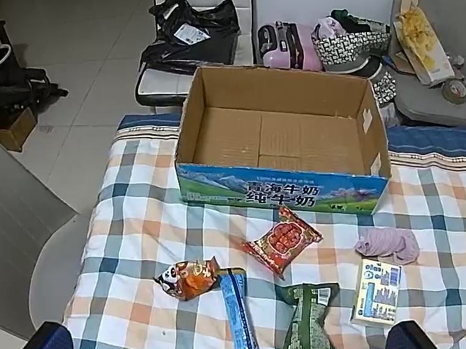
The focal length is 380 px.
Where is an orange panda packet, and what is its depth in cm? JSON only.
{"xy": [189, 279], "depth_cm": 53.7}
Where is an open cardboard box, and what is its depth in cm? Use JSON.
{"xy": [281, 139], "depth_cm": 73.2}
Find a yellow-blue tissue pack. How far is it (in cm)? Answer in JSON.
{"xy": [377, 291], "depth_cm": 51.5}
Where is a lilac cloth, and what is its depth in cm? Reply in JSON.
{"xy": [390, 245], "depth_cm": 58.5}
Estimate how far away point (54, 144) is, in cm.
176.9
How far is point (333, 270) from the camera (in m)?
0.579
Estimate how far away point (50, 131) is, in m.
1.821
